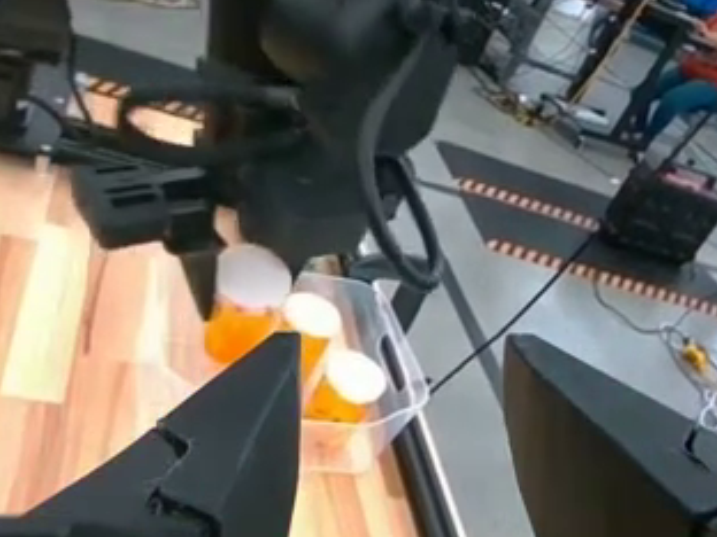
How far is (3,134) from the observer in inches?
26.86

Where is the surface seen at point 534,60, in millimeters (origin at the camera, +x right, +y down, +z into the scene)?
(1242, -1476, 5236)

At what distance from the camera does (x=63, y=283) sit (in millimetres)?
593

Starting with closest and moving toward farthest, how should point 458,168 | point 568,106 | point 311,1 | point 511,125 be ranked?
point 311,1, point 458,168, point 511,125, point 568,106

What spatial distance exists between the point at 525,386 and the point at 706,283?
4.077 metres

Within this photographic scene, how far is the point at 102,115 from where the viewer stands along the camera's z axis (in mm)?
812

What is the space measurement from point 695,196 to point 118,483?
12.537 ft

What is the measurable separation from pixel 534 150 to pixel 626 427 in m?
4.424

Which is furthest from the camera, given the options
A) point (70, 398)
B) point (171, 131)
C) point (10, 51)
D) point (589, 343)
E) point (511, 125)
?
point (511, 125)

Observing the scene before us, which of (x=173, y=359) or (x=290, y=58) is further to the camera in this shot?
(x=173, y=359)

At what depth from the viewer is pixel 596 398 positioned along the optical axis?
0.084m

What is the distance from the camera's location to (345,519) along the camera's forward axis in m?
0.527

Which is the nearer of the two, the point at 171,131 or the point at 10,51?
the point at 10,51

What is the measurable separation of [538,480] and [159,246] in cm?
62.5

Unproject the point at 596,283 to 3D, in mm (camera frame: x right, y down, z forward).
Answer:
(1031, 62, 3263)

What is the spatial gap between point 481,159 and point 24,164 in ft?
11.037

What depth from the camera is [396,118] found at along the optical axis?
0.295m

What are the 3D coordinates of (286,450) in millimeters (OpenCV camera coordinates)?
(-9, 21, 89)

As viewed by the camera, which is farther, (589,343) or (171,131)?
(589,343)

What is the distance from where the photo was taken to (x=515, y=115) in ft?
15.645

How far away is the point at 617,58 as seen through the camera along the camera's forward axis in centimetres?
533.2

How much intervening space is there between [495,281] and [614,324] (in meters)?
0.549

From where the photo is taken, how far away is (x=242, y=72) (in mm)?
338
